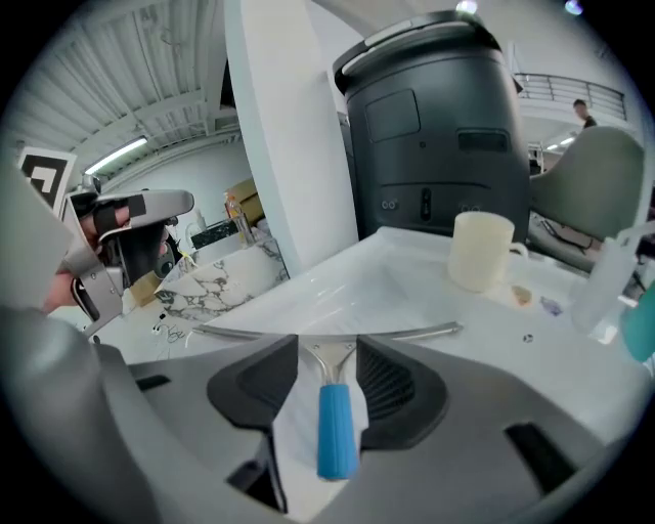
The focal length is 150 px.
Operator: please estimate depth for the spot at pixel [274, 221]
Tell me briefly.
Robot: The estimated depth of the spot at pixel [274, 221] from the camera is 45.8 centimeters.
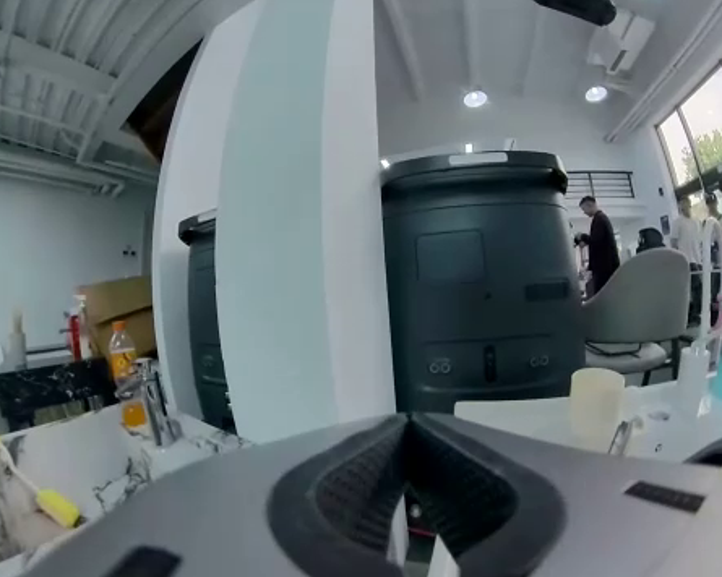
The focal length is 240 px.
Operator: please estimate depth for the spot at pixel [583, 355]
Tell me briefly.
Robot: The estimated depth of the spot at pixel [583, 355] from the camera is 44.1 centimeters.
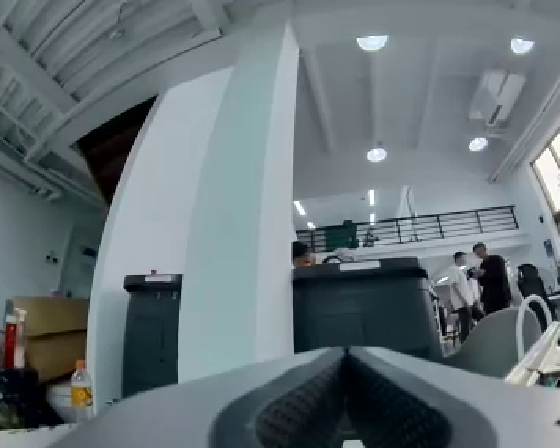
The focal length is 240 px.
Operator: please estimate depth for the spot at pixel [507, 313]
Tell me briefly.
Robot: The estimated depth of the spot at pixel [507, 313] from the camera is 53.0 centimeters.
